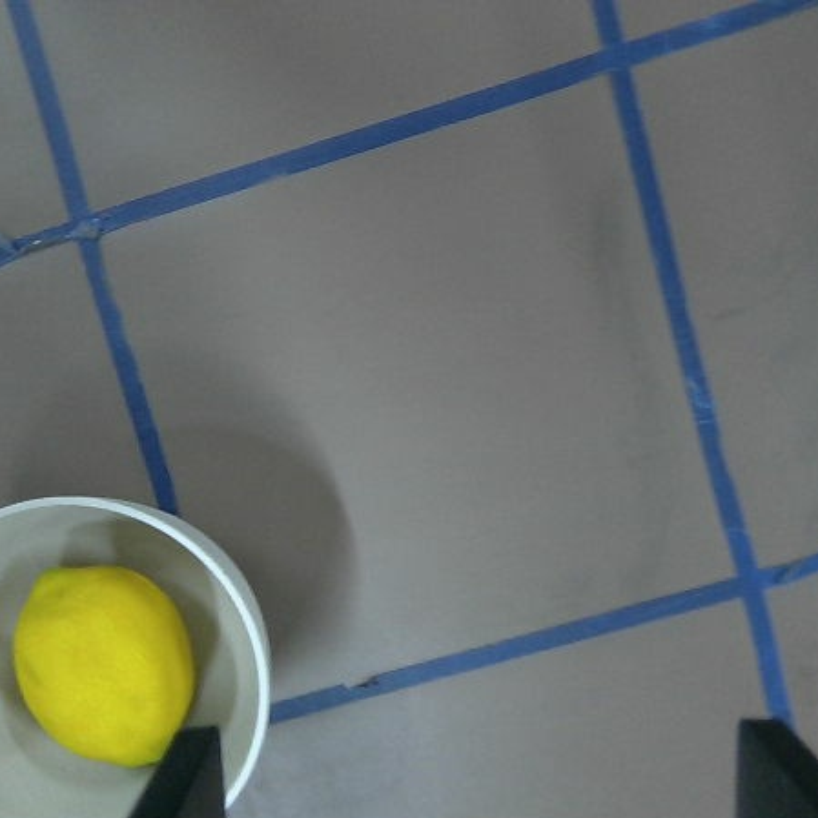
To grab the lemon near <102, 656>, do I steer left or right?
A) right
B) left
B)
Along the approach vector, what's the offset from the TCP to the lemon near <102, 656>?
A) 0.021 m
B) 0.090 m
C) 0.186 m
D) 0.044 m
C)
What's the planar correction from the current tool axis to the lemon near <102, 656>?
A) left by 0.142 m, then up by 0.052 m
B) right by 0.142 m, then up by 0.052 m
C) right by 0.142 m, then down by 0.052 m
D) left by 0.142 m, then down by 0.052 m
D)
